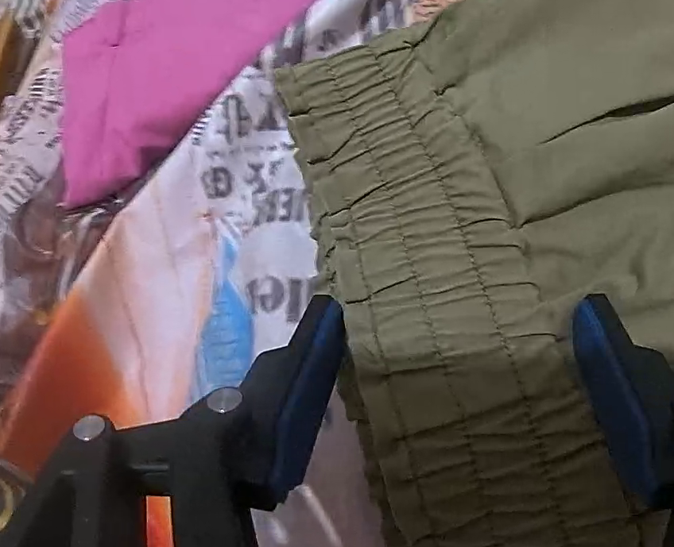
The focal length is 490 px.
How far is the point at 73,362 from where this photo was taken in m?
0.192

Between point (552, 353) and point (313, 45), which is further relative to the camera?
point (313, 45)

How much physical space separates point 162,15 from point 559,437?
33.1 centimetres

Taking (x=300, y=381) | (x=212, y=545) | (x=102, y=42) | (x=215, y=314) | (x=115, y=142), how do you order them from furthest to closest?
(x=102, y=42)
(x=115, y=142)
(x=215, y=314)
(x=300, y=381)
(x=212, y=545)

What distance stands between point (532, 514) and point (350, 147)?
0.362ft

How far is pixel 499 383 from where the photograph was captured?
10.3cm

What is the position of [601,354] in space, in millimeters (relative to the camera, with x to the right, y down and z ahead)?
(49, 17, 83)

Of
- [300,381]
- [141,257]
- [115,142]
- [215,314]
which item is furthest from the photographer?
[115,142]

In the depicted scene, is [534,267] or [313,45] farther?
[313,45]

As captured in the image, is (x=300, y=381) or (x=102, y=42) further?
(x=102, y=42)

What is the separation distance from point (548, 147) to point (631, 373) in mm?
69

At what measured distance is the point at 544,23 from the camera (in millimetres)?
137

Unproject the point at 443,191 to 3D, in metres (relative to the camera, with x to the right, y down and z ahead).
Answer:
(0.028, -0.022, 0.125)

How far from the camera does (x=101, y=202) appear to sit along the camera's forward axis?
0.833 feet

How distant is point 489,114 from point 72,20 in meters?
0.387

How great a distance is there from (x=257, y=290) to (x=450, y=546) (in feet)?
0.335

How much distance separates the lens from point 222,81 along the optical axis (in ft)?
0.695

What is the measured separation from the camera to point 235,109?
0.201 m

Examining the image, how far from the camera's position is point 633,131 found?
0.355 feet

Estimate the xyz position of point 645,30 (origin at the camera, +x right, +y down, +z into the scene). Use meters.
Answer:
(0.100, -0.079, 0.122)

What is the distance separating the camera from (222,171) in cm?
20.7

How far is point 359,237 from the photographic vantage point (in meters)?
0.130

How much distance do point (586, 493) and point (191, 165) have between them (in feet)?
0.620
